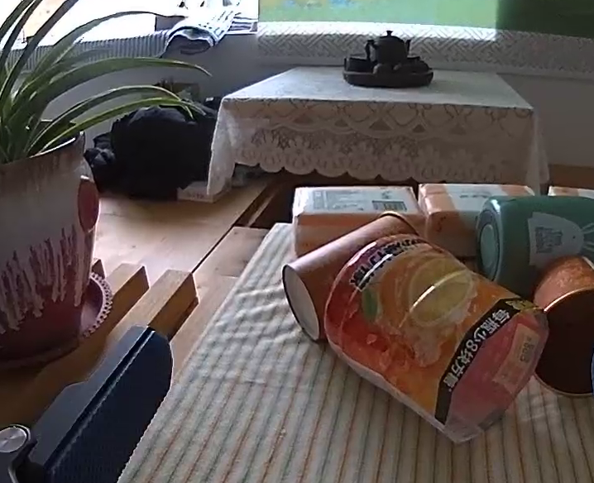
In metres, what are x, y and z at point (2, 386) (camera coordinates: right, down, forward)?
(-0.217, 0.110, 0.316)

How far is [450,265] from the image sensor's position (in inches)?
10.12

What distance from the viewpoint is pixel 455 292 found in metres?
0.238

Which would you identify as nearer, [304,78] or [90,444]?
[90,444]

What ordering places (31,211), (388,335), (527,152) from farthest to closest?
(527,152) > (31,211) > (388,335)

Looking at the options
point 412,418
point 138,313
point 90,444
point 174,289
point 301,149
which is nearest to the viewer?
point 90,444

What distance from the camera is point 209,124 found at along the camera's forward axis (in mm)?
1385

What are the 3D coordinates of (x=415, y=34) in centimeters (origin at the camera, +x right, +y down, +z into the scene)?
(39.7, -71.0, 161.2)

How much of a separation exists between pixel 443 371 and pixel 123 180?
56.25 inches

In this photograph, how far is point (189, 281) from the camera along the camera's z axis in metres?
0.474

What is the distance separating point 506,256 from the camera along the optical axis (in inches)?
13.21

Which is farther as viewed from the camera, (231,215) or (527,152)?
(231,215)

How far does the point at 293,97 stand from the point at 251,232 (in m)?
0.340

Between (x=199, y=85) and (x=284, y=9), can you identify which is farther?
(x=199, y=85)

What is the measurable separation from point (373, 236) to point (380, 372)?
108mm

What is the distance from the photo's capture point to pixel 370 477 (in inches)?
9.12

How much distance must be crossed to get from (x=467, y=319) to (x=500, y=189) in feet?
0.908

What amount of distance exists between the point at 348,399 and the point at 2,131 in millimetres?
285

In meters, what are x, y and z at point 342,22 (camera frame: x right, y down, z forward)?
(0.146, -0.760, 1.658)

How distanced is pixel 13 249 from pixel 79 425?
25.1 centimetres

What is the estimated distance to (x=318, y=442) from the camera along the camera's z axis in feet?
0.840

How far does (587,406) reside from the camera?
25.4 cm

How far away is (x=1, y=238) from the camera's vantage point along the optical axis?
279 millimetres
